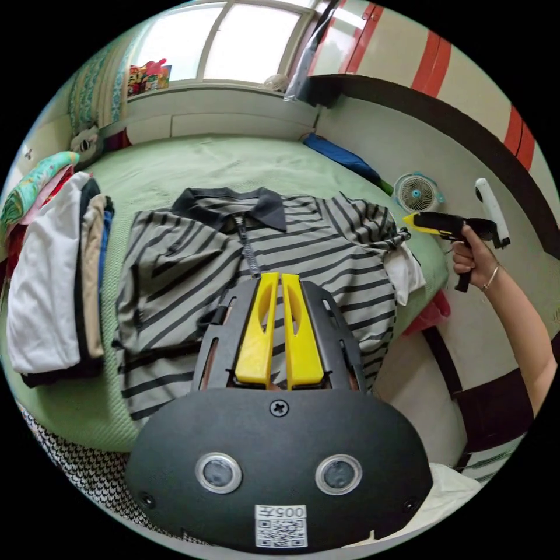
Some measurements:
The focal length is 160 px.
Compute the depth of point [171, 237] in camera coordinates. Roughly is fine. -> From where the picture was taken, point [171, 237] is about 0.31 meters away.
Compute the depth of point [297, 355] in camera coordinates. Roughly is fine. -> From where the picture was taken, point [297, 355] is about 0.07 meters away.
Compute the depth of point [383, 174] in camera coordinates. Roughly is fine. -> From where the picture was taken, point [383, 174] is about 1.00 meters away.
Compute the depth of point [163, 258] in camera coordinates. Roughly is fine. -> From where the picture was taken, point [163, 258] is about 0.25 meters away.
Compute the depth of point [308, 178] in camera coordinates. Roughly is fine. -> From where the picture was taken, point [308, 178] is about 0.67 meters away.
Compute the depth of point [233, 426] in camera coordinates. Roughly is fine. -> From where the picture was taken, point [233, 426] is about 0.04 meters away.
